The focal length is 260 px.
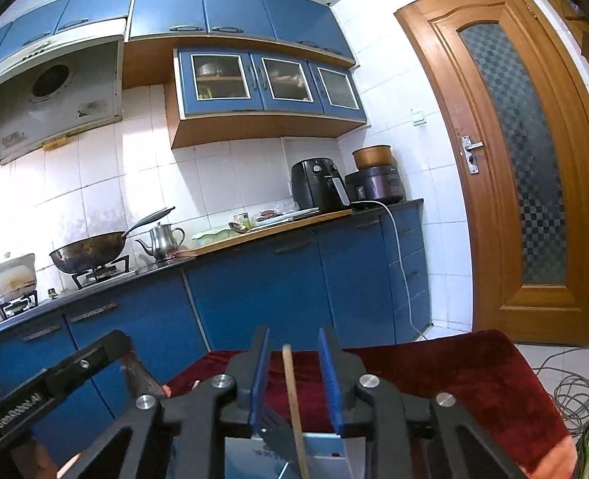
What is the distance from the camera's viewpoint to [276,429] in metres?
0.12

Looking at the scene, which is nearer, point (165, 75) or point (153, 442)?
point (153, 442)

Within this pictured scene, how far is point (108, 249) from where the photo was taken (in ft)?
2.25

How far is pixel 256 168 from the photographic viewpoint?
135.0 centimetres

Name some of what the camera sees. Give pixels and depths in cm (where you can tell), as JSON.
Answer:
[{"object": "wooden chopstick", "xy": [297, 416]}, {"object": "red cloth", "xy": [479, 379], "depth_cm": 21.5}, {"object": "bin", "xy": [274, 470], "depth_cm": 12.2}]

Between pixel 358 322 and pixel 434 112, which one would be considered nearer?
pixel 358 322

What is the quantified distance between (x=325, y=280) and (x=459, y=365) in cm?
67.1

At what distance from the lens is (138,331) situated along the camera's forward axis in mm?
564

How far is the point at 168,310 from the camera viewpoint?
616 millimetres

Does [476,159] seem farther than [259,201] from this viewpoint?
No

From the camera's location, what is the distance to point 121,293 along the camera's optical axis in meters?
0.55

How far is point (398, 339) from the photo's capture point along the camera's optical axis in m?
1.18

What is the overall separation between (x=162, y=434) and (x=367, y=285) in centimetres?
106.0

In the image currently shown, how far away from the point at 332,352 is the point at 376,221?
1.07 meters

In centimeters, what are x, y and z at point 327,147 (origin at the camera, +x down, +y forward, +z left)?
(-62.5, 164.2, -22.3)

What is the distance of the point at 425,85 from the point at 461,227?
0.79 metres

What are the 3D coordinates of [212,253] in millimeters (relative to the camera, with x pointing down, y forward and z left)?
(37, 698, 231)

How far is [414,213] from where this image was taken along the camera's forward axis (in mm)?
1294
